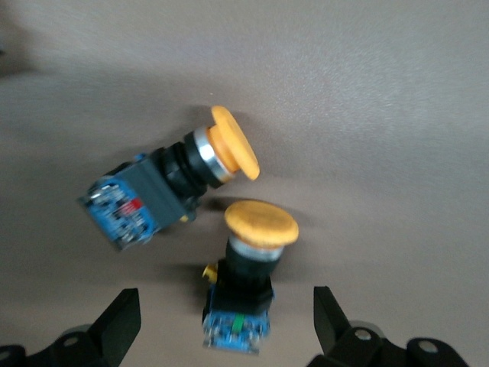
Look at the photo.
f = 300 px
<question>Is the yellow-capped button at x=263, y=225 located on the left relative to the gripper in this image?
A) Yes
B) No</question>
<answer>B</answer>
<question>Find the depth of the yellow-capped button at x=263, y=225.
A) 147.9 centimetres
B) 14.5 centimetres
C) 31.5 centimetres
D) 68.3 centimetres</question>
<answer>B</answer>
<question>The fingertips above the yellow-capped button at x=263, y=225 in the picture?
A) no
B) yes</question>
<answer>A</answer>
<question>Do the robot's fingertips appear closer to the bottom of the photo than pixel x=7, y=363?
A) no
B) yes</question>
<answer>A</answer>
